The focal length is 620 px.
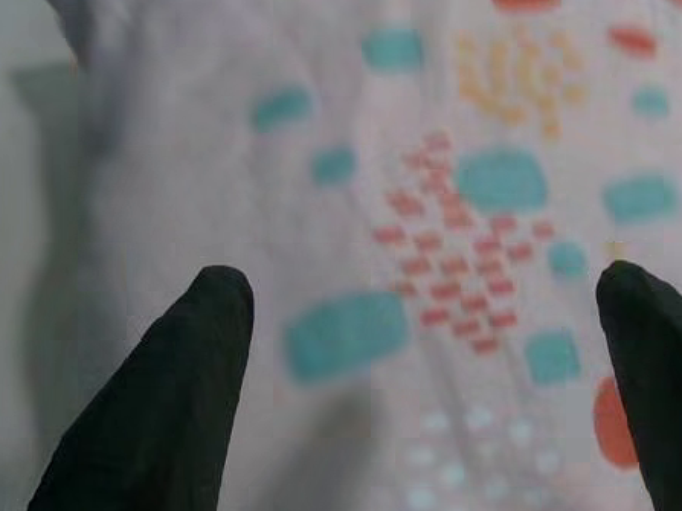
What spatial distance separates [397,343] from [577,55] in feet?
0.447

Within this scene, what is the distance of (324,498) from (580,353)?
3.47 inches

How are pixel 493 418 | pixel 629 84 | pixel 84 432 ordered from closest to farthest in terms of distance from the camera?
pixel 84 432 < pixel 493 418 < pixel 629 84

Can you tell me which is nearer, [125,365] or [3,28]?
[125,365]

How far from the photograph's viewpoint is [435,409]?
18.6 centimetres

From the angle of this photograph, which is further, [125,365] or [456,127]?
[456,127]

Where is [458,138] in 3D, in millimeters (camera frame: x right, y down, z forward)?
(42, -41, 216)

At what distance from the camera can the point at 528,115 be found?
22.0cm

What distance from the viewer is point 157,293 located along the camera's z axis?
8.33 inches

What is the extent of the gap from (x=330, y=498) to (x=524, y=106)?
148mm

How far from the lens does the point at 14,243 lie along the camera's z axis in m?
0.393

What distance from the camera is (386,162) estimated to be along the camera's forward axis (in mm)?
213

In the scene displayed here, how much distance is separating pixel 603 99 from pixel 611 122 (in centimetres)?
1.1

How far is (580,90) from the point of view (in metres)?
0.225

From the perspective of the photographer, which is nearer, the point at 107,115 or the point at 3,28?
the point at 107,115

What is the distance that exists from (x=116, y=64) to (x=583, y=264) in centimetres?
20.6

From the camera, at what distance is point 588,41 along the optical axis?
23.9 centimetres

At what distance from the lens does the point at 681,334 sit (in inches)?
3.18

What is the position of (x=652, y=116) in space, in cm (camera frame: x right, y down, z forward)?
(11.5, -5.1, 22.0)

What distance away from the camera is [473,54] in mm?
235

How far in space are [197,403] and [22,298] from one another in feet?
1.124

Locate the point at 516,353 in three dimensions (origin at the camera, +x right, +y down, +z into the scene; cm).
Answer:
(5.4, 3.0, 19.0)

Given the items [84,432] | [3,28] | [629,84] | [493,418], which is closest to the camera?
[84,432]
